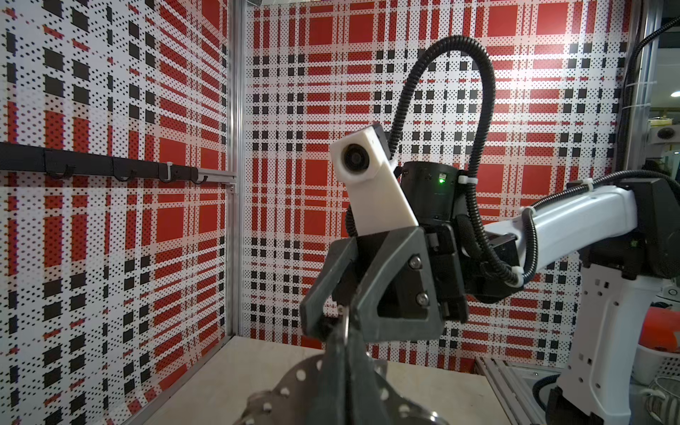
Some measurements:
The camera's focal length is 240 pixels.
The difference in camera distance, the point at <265, 331> minus the point at <376, 381>, is 704 mm.
Of the pair the point at <510, 259> and the point at <105, 183>, the one farther out is the point at <105, 183>.
From where the picture was taken, the point at <446, 263> is about 163 mm away.
